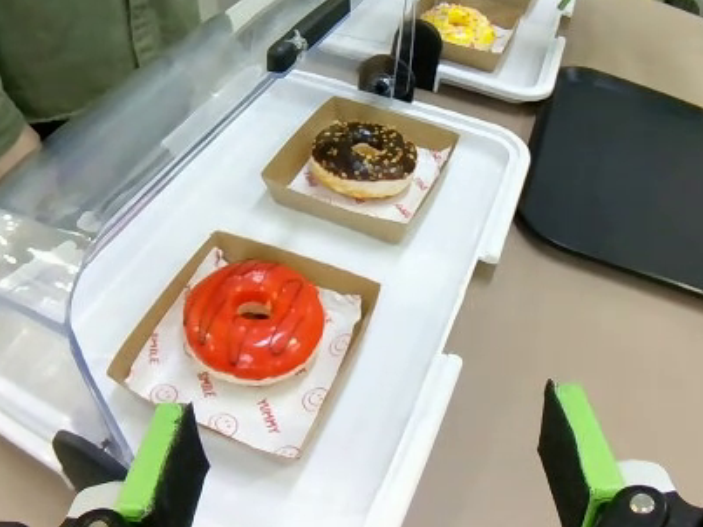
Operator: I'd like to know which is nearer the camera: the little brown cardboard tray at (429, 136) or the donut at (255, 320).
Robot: The donut is nearer the lens.
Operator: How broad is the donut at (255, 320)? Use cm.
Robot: Maybe 9.0 cm.
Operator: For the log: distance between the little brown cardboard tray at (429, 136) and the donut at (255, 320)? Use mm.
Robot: It comes to 275 mm.
